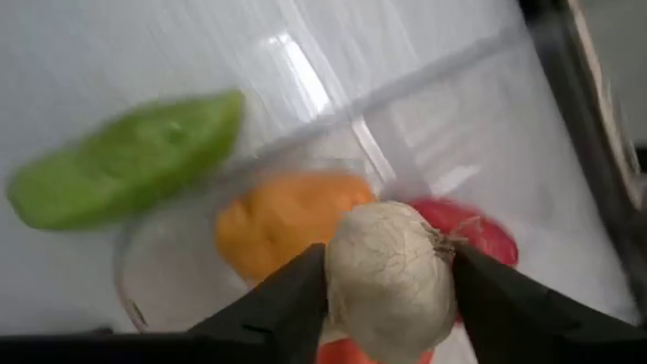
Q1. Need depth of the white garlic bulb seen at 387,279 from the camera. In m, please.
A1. 0.090 metres.

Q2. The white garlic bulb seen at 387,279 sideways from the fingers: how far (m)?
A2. 0.002 metres to the left.

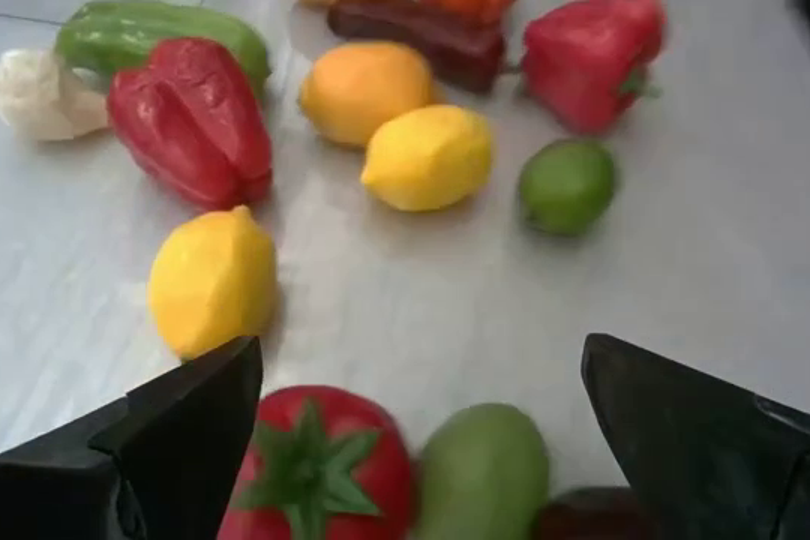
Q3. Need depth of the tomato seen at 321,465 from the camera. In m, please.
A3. 0.144 metres.

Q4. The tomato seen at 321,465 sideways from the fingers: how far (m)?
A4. 0.027 metres to the left.

